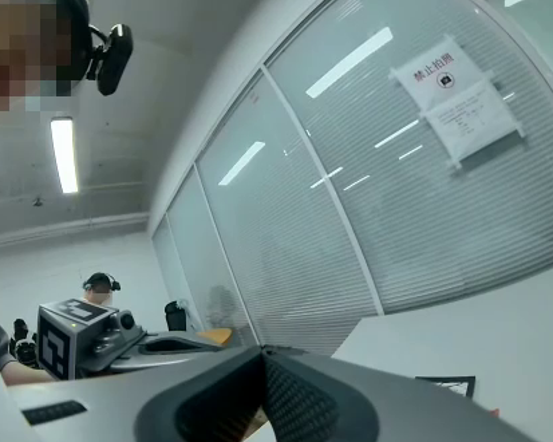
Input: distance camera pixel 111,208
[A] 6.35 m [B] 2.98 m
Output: B
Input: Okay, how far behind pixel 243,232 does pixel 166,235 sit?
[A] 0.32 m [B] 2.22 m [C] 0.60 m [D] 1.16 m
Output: D
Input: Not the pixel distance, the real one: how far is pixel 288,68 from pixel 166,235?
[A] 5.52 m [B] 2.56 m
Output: B
